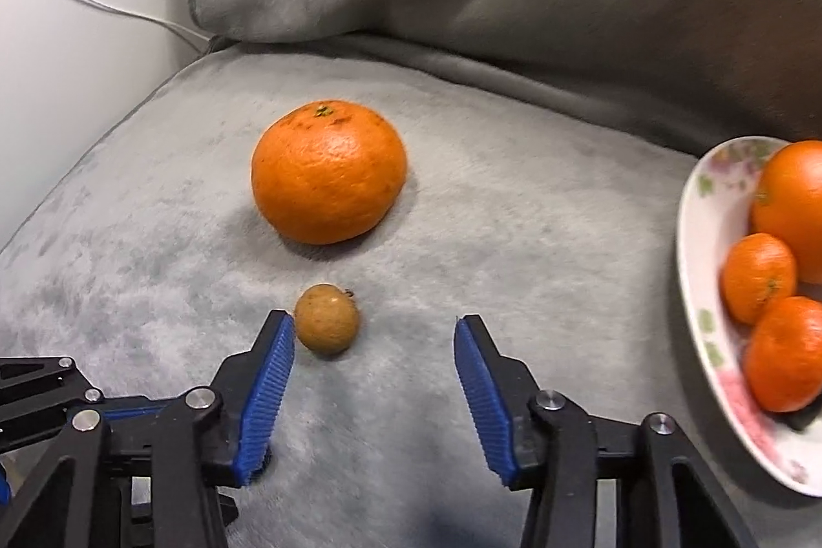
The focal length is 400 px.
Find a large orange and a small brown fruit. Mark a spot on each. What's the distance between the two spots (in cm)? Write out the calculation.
Large orange: at (329, 174), depth ≈ 16.0 cm
Small brown fruit: at (326, 320), depth ≈ 14.5 cm
Offset in the image plane ≈ 5.6 cm
Depth offset = 16.0 - 14.5 = 1.5 cm
Total distance = √(offset in the image plane² + depth offset²) = √(5.6² + 1.5²) = 5.8 cm
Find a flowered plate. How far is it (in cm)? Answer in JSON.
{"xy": [698, 228], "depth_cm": 12.2}
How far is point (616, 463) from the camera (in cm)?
6.1
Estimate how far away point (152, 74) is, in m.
0.375
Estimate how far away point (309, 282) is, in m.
0.183
